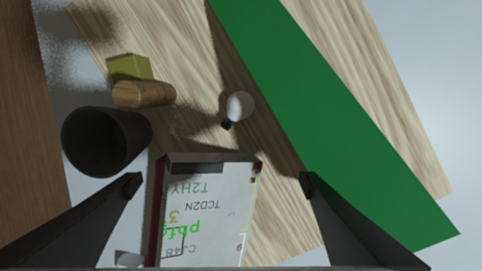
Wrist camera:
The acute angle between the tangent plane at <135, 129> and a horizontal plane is 81 deg.
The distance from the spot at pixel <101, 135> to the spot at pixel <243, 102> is 14.9cm.
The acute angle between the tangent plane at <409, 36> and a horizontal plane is 0 deg.
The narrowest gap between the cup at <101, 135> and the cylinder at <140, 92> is 1.3cm.
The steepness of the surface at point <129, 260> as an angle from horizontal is 90 deg.
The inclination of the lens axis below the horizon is 77 deg.
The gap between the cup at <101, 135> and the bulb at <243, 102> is 7.2cm.
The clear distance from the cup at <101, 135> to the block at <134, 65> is 1.5cm.
